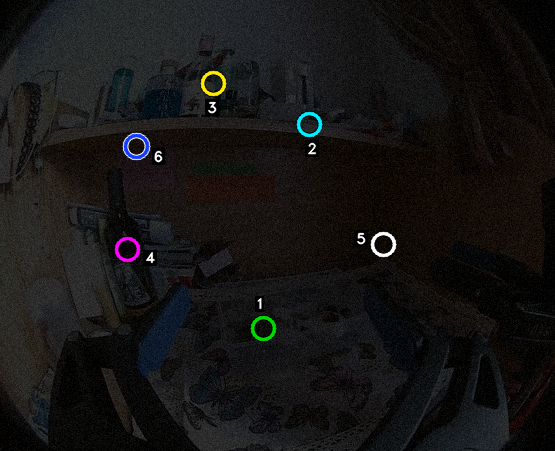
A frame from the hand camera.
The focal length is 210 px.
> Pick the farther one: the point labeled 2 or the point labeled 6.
point labeled 6
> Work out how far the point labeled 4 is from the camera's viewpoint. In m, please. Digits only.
0.257
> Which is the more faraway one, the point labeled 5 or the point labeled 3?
point labeled 5
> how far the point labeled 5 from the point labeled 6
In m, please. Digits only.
0.666
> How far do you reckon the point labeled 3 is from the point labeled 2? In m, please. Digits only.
0.156
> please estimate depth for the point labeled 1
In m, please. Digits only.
0.332
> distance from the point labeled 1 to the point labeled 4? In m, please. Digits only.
0.254
